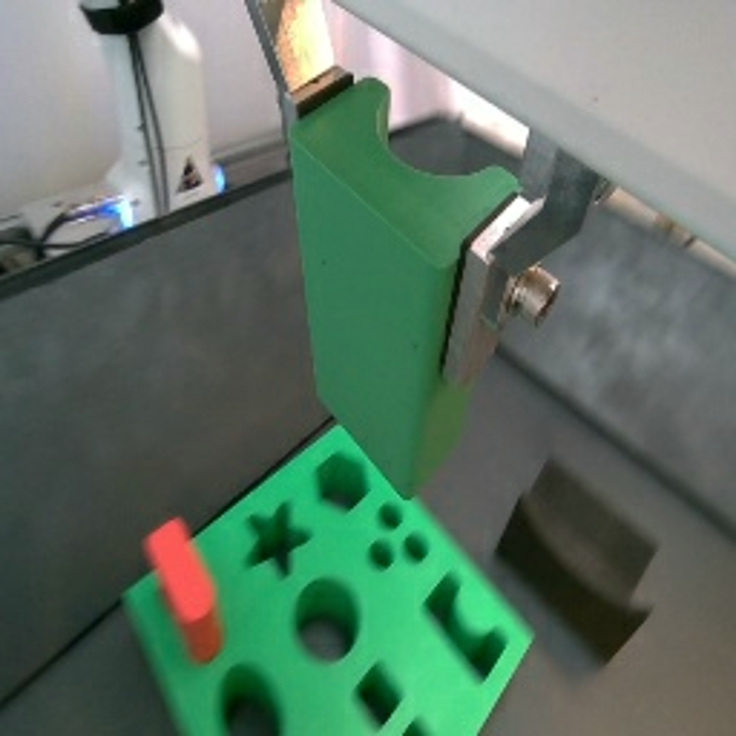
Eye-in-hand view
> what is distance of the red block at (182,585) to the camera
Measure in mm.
299
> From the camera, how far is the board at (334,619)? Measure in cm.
39.7
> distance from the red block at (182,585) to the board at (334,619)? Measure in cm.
14.9
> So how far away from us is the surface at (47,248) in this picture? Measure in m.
0.614
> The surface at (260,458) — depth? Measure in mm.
472
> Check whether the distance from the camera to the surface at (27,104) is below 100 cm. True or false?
true
